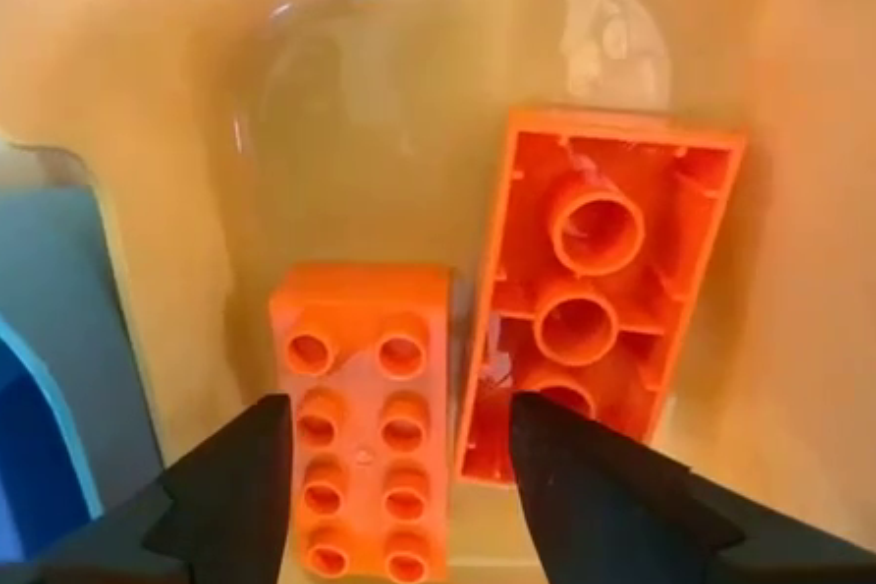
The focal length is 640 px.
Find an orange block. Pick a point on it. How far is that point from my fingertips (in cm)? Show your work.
Where the fingertips would meet: pixel (410, 421), depth ≈ 10.9 cm
Orange block: pixel (366, 417), depth ≈ 11.3 cm
Ahead = object depth − fingertip depth = 11.3 − 10.9 = 0.4 cm
Right of the fingertips ≈ -0.8 cm
Down from the fingertips ≈ 0.0 cm
Straight-line distance = √(ahead² + right² + down²) = √(0.4² + (-0.8)² + 0.0²) = 0.9 cm
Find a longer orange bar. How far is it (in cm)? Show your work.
Position in the image: (600, 288)
Edge pixels: (480, 285), (687, 320)
Size in pixels = √((687 − 480)² + (320 − 285)²) = 210 px
True size ≈ 3.2 cm
Distance from the camera = focal length × true size / size in pixels = 640 × 3.2 / 210 = 9.8 cm
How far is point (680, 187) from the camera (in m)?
0.099
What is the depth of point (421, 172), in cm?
11.8
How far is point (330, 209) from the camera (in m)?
0.124
